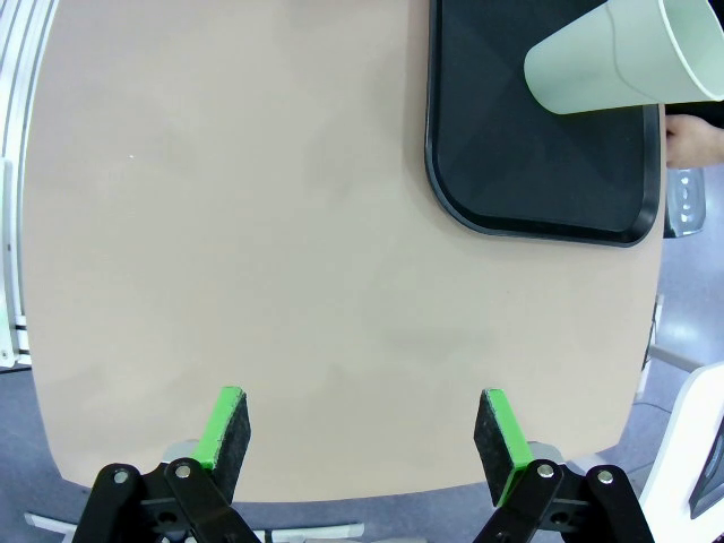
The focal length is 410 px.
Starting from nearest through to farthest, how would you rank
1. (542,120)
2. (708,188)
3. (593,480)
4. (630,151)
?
(593,480)
(542,120)
(630,151)
(708,188)

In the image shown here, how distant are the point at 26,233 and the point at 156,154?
0.129 meters

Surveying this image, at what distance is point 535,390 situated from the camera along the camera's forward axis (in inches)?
14.09

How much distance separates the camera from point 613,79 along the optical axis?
212 mm

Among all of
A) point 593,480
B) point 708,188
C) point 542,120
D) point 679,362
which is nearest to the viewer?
point 593,480

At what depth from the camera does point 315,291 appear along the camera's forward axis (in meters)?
0.298

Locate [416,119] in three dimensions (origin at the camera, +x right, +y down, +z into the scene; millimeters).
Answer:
(40, -122, 292)

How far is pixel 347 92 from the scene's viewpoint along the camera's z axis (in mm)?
278

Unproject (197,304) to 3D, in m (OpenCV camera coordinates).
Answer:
(-0.121, 0.017, 0.281)

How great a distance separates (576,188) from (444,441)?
0.257 metres

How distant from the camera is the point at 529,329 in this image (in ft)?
1.129

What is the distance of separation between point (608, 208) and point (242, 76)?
1.110 ft

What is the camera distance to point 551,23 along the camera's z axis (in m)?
0.296

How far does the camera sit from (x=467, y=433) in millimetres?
350

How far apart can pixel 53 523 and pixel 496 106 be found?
1.875 m

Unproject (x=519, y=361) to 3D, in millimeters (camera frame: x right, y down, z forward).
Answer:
(141, 73, 348)

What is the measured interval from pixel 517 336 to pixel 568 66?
228 millimetres

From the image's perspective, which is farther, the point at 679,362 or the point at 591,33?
the point at 679,362

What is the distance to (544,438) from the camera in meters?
0.373

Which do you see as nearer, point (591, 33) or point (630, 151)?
point (591, 33)

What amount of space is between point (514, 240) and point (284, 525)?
138.6cm

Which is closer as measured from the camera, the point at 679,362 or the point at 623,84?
the point at 623,84

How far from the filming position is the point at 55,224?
9.72 inches
